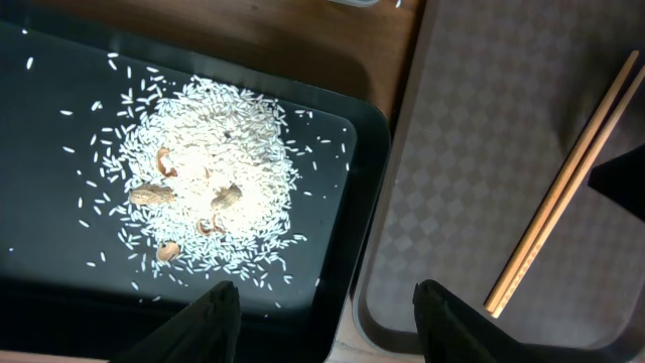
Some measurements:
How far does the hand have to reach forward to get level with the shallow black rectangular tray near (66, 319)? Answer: around 0.077 m
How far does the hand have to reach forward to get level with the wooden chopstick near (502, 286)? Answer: around 0.139 m
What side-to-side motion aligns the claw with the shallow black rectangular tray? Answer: 0.167 m left
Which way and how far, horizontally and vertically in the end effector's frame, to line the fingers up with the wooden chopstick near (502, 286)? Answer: 0.151 m right, then 0.130 m down
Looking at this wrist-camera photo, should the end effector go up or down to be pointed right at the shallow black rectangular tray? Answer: down
